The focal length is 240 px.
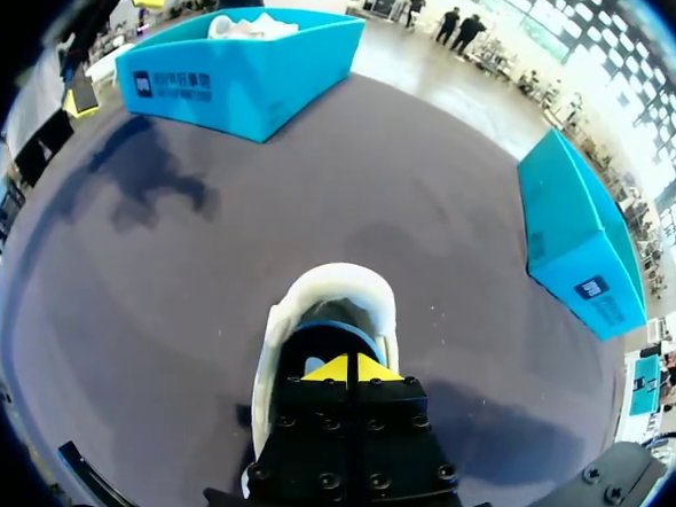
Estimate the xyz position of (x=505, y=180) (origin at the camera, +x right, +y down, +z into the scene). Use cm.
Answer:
(31.3, -14.3, 36.1)

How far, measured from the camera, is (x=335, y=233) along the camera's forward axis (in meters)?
0.238

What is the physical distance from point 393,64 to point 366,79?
311.7 centimetres

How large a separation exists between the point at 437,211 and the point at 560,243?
7.38 inches

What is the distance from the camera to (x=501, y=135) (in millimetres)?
2253

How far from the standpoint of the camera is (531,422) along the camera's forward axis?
0.177m

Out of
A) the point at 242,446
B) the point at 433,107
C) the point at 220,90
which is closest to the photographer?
the point at 242,446

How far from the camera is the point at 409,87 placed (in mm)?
2180

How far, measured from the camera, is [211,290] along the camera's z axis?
0.191 m

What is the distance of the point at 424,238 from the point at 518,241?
0.602ft

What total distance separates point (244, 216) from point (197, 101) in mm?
193

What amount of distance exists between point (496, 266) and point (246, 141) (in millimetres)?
361

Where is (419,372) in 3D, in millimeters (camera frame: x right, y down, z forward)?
(74, 109, 193)

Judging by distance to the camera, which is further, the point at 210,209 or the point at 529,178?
the point at 529,178

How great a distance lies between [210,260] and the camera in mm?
202

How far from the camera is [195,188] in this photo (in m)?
0.232

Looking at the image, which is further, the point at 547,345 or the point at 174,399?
the point at 547,345

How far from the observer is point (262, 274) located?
20.7cm

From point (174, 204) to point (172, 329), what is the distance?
5.27 inches

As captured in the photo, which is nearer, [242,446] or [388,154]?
[242,446]

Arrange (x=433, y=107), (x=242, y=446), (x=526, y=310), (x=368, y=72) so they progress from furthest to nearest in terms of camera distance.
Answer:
(x=368, y=72), (x=433, y=107), (x=526, y=310), (x=242, y=446)

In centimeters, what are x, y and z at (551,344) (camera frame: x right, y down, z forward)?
(31.3, 13.1, 23.1)

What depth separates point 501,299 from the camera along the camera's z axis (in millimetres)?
244
